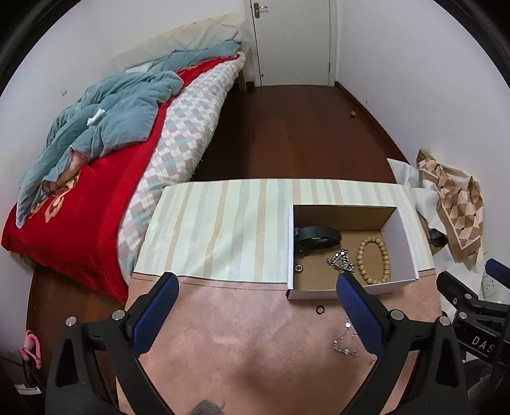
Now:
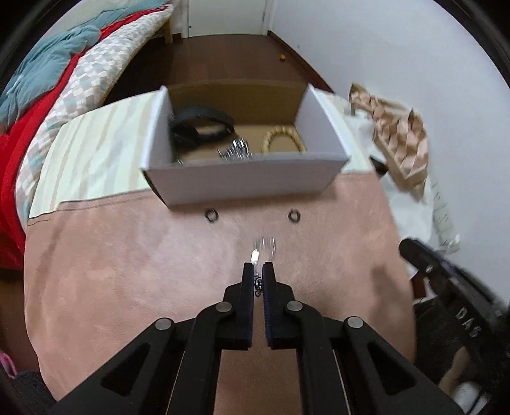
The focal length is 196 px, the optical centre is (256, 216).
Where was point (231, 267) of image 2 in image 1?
[330, 346]
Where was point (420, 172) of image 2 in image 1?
[475, 243]
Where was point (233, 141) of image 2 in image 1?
[339, 252]
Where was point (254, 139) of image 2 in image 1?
[352, 248]
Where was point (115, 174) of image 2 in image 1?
[239, 263]
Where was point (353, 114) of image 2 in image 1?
[420, 184]
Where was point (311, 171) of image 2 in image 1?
[391, 287]
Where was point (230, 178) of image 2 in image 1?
hidden
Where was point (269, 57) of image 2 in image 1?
[340, 113]
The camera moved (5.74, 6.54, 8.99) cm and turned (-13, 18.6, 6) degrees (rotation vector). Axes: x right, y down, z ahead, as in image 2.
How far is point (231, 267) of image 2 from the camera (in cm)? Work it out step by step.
Same point in image 1: (330, 346)
Lens distortion: too large to triangulate
Estimated depth ≈ 17.6 cm
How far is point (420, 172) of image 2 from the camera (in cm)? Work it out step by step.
Same point in image 1: (475, 243)
Lens distortion: too large to triangulate
Estimated depth ≈ 47.5 cm
